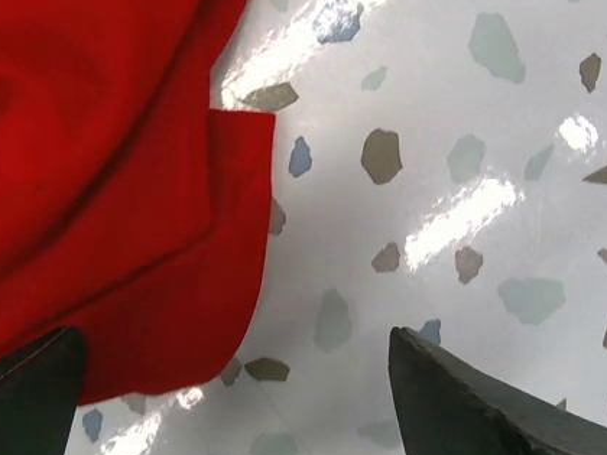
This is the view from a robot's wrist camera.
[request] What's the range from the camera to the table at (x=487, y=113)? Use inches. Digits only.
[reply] 6.7
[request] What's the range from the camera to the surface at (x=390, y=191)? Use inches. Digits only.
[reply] 6.7
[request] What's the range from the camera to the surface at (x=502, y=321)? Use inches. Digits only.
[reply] 6.9
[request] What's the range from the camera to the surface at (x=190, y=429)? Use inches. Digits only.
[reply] 7.1
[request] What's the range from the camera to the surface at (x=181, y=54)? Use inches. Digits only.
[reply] 5.9
